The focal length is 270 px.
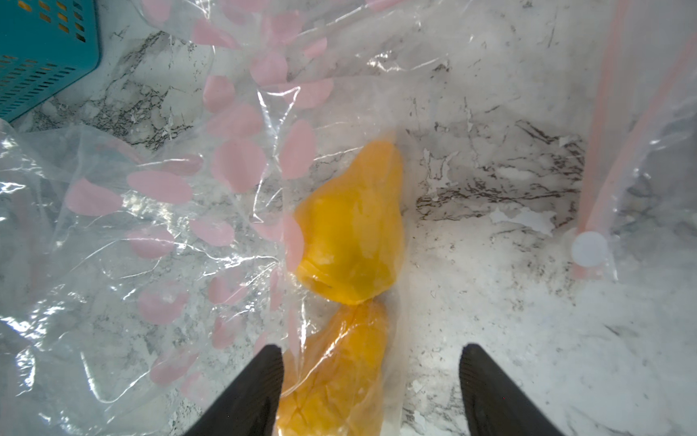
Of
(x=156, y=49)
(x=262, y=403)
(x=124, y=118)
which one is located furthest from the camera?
(x=124, y=118)

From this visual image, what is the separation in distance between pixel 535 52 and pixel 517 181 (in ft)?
0.224

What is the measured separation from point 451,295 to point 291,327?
0.396ft

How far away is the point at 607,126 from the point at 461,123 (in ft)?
0.237

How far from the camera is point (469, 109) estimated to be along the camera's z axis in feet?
0.518

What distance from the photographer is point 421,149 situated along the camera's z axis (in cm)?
17.0

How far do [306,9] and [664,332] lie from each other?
11.11 inches

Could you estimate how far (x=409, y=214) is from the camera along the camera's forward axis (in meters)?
0.175

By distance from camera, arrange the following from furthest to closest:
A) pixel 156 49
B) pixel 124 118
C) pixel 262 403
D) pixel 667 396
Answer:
pixel 124 118 → pixel 156 49 → pixel 667 396 → pixel 262 403

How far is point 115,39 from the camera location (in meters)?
0.291

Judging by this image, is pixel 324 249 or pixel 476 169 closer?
pixel 324 249

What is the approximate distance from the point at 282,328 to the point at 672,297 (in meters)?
0.233

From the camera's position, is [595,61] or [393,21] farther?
[393,21]

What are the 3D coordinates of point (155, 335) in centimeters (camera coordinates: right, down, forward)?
(-18.6, 10.5, 27.7)

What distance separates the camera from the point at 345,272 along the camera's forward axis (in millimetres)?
129

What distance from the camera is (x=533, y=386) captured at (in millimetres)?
151

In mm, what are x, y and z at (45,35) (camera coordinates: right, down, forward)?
(-271, -153, 254)

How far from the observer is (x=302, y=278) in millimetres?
136

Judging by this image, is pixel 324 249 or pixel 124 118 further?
pixel 124 118

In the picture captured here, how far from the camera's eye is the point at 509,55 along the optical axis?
0.486 ft

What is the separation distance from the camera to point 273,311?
22.0cm

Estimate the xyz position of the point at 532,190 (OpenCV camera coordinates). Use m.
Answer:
(0.104, -0.014, 0.147)
